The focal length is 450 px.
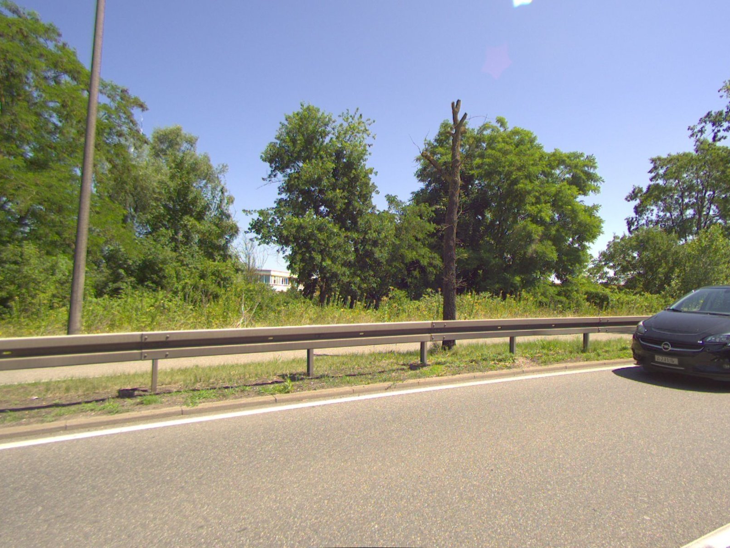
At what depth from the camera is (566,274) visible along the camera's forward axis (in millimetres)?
23142

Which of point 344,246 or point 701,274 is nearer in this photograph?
point 344,246

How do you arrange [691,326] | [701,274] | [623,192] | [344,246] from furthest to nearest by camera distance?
[623,192] > [701,274] > [344,246] > [691,326]

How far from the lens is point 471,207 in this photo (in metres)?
26.1

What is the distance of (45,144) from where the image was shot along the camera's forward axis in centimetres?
1698

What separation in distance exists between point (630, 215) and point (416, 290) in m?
27.0

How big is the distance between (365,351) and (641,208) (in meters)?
40.0

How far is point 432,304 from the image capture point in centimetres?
1290

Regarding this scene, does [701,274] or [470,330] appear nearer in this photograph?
[470,330]

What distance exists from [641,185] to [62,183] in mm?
42974

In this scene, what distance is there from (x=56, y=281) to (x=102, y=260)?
246 inches

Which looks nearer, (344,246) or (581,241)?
(344,246)

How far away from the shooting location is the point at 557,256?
2466cm

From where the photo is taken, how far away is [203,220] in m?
23.6

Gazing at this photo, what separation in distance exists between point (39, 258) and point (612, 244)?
3263cm

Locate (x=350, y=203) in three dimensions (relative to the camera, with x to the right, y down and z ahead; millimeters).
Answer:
(-673, -3181, 21353)

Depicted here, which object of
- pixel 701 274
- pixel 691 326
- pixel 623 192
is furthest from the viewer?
pixel 623 192

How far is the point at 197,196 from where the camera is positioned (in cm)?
2244

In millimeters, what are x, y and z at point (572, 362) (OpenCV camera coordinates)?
(3568, 1460, 7644)

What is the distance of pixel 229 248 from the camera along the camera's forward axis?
27.9m

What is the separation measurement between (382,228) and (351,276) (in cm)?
304

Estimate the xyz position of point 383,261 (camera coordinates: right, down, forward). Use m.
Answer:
(0.97, -0.61, 22.70)

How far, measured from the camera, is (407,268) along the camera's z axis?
2739 cm
